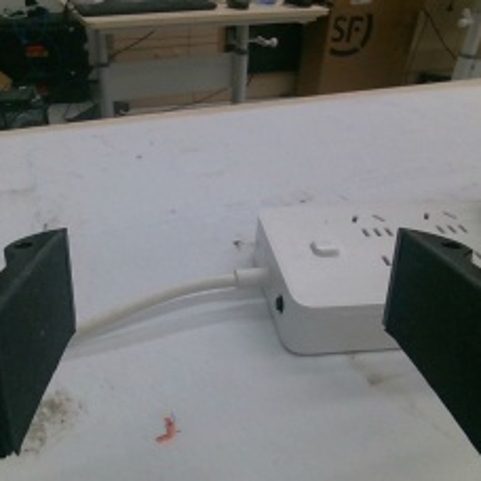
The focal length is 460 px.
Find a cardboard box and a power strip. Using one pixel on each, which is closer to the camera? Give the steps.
Cardboard box: pixel (355, 47), depth ≈ 246.2 cm
Power strip: pixel (325, 247), depth ≈ 22.6 cm
Depths: 22.6 < 246.2
Answer: power strip
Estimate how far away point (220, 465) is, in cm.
16.9
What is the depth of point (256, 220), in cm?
31.3
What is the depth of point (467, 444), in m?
0.175
